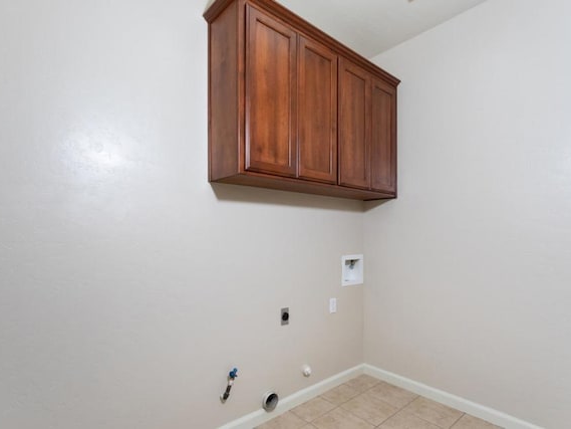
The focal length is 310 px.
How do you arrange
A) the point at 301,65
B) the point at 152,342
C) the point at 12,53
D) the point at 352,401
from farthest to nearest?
the point at 352,401 > the point at 301,65 > the point at 152,342 > the point at 12,53

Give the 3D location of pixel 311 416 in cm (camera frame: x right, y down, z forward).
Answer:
(17, 136, 212)

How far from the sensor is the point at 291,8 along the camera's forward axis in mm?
2170

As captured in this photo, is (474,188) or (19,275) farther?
(474,188)

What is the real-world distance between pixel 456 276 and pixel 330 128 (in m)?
1.40

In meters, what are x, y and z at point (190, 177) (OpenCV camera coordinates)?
(-0.55, -0.21, 1.78)

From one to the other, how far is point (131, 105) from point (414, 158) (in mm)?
2065

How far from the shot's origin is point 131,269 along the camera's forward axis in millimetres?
1565

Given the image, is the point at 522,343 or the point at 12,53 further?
the point at 522,343

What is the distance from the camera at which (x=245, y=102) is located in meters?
1.64

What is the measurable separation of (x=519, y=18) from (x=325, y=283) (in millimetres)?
2198

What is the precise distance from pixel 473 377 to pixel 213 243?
1.98 m

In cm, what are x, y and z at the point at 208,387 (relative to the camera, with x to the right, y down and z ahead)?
(-45, 100, 181)

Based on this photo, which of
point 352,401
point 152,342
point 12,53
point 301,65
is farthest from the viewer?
point 352,401

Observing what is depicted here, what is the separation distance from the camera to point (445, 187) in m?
2.37

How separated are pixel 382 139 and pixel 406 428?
6.58ft

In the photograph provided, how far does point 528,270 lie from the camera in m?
2.01

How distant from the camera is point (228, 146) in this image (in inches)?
66.7

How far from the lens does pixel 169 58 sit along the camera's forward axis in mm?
1713

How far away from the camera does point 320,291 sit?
2.47 metres

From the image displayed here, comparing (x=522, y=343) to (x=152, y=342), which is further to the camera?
(x=522, y=343)

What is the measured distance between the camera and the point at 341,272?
2.65m

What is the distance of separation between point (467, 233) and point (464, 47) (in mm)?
1325
